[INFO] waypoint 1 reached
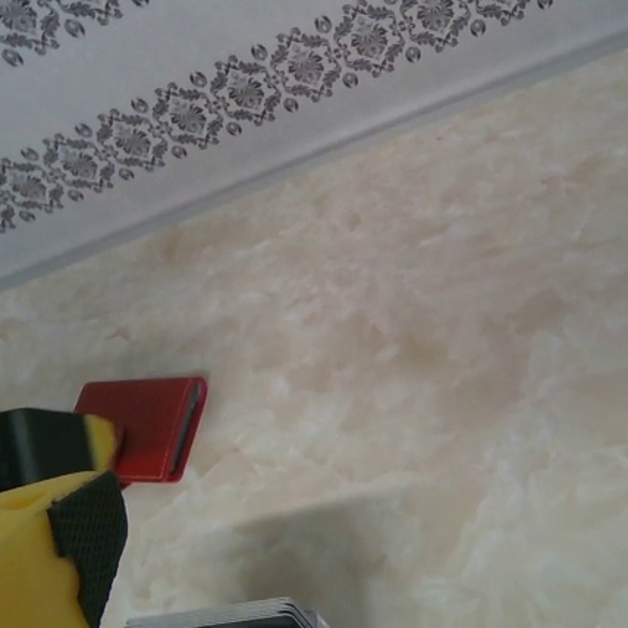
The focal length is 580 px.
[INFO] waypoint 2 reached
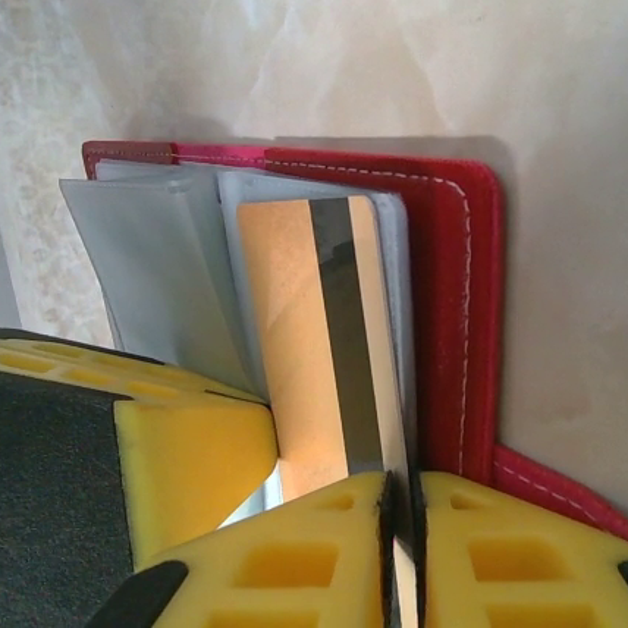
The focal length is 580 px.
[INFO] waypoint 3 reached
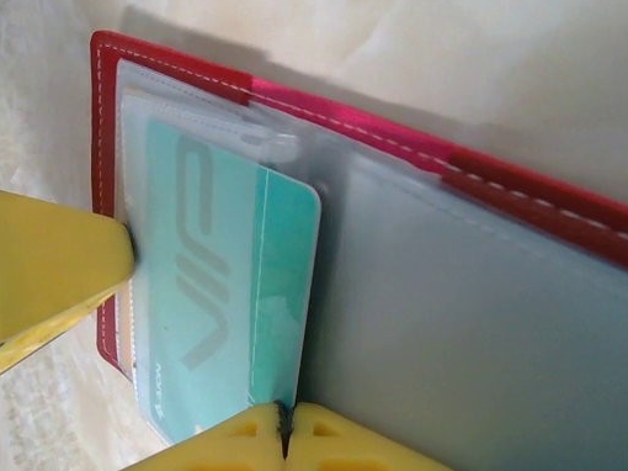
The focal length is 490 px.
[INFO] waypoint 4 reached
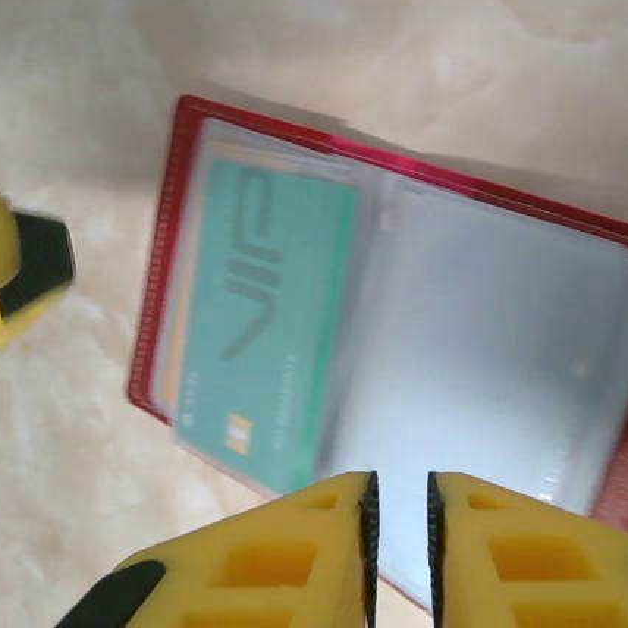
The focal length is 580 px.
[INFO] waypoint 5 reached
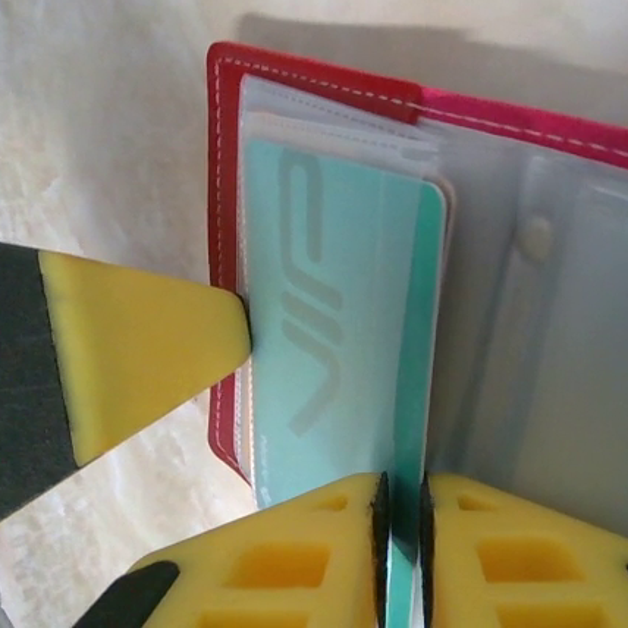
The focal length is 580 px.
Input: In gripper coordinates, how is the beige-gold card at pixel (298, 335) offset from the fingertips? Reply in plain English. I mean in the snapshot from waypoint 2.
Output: Go 2.0cm left, 1.4cm up and 2.8cm forward.
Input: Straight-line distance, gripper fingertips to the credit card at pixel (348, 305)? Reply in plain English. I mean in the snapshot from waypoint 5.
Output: Estimated at 3.3cm.
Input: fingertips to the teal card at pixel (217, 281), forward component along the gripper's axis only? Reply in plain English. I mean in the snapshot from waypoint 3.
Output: The teal card at pixel (217, 281) is 2.0cm ahead.
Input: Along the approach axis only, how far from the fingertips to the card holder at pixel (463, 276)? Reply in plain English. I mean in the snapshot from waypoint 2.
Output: The card holder at pixel (463, 276) is 0.5cm ahead.
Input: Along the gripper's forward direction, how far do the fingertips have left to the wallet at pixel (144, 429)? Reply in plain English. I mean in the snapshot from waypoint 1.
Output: 24.9cm.
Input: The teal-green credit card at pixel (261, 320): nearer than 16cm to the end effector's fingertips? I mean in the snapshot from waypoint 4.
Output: yes
